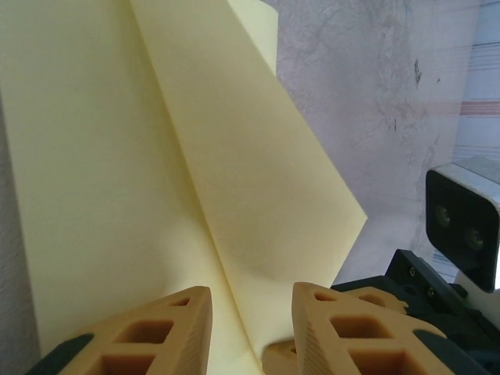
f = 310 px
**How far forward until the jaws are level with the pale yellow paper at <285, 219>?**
1.1 inches.

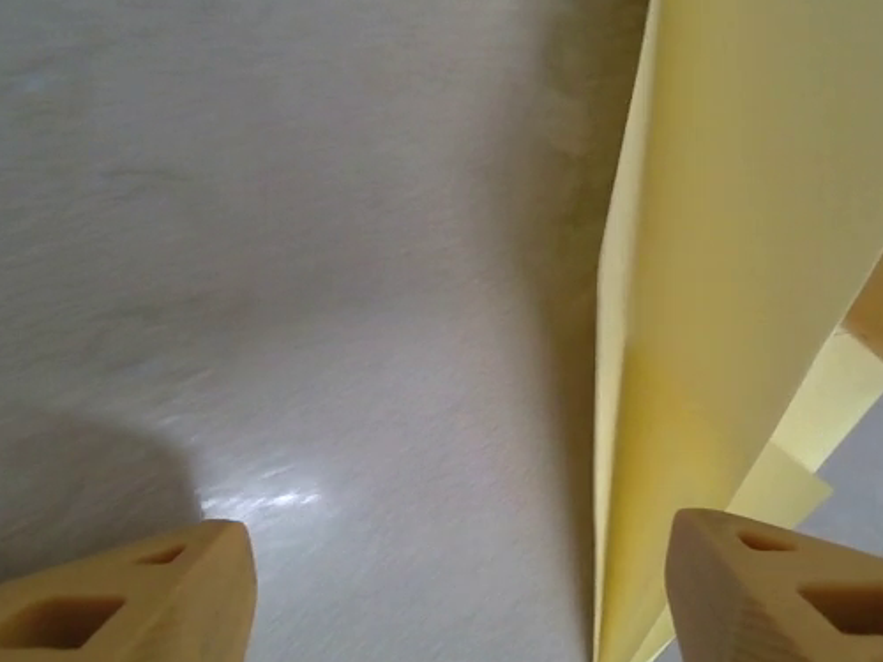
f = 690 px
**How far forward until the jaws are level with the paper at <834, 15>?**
2.0 inches.

